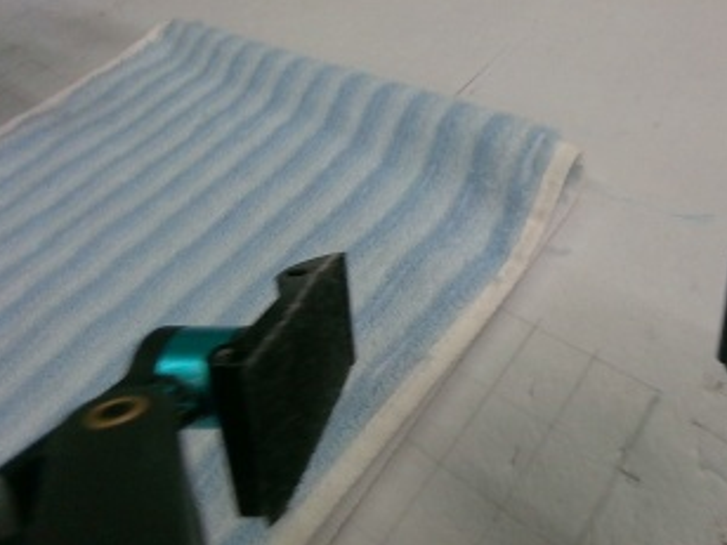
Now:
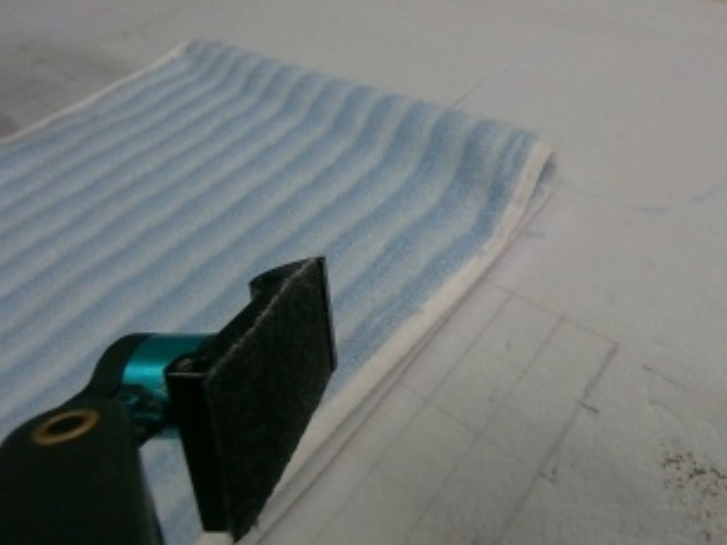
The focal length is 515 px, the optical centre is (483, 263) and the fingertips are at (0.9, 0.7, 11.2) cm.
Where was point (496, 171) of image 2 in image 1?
[512, 178]
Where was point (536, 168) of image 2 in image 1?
[560, 174]
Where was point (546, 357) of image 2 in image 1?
[576, 409]
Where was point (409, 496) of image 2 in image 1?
out of view
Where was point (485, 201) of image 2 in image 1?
[500, 214]
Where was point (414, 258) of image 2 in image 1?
[420, 288]
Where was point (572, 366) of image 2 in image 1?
[607, 421]
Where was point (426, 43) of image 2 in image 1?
[428, 17]
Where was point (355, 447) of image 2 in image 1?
[359, 522]
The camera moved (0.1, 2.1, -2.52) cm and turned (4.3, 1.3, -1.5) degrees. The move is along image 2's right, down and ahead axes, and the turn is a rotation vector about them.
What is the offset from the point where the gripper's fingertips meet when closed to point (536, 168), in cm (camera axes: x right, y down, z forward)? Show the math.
In image 1: (560, 174)
Lens distortion: small
Corrected for the turn = (560, 174) rotated by (-4.3, -1.3, 1.5) degrees = (549, 215)
Shift in y = 215 − 168 = 47 px
Pixels from centre = 215 − 263 = -48 px
Depth = (focal length × move down − pixels from centre × move ahead) / shift = (515 × 2.1 − (-48) × (-2.52)) / 47 = (1081.5 − 120.96) / 47 = 960.54 / 47 = 20.4 cm
Right of the camera = (x − centre x) × depth / focal length = (536 − 483) × 20.4 / 515 = 2.1 cm
Down from the camera = (y − centre y) × depth / focal length = (168 − 263) × 20.4 / 515 = -3.8 cm
Offset = (right, down, depth) − fingertips = (2.1, -3.8, 20.4) − (0.9, 0.7, 11.2) = (1.2, -4.5, 9.2) cm
Between the fingers? no
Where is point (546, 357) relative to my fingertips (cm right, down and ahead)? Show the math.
In image 1: (576, 409)
Lens distortion: small
Corrected for the turn = (576, 409) rotated by (-4.3, -1.3, 1.5) degrees = (562, 453)
Shift in y = 453 − 357 = 96 px
Pixels from centre = 453 − 263 = 190 px
Depth = (focal length × move down − pixels from centre × move ahead) / shift = (515 × 2.1 − 190 × (-2.52)) / 96 = (1081.5 − (-478.8)) / 96 = 1560.3 / 96 = 16.3 cm
Right of the camera = (x − centre x) × depth / focal length = (546 − 483) × 16.3 / 515 = 2.0 cm
Down from the camera = (y − centre y) × depth / focal length = (357 − 263) × 16.3 / 515 = 3.0 cm
Offset = (right, down, depth) − fingertips = (2.0, 3.0, 16.3) − (0.9, 0.7, 11.2) = (1.1, 2.3, 5.1) cm
Between the fingers? no
